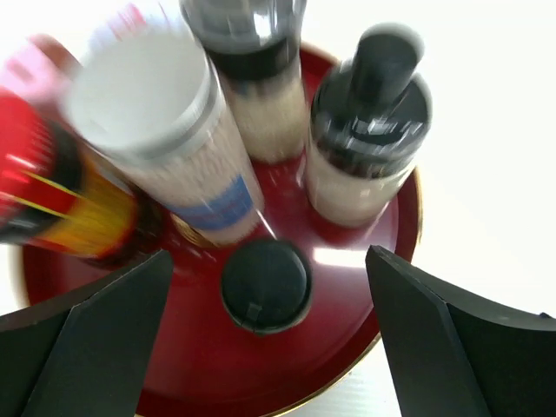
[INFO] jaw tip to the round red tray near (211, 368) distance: 0.130 m.
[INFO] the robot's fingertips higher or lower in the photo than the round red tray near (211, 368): Higher.
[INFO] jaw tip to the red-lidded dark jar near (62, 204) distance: 0.104 m.
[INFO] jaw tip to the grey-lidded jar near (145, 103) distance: 0.077 m.
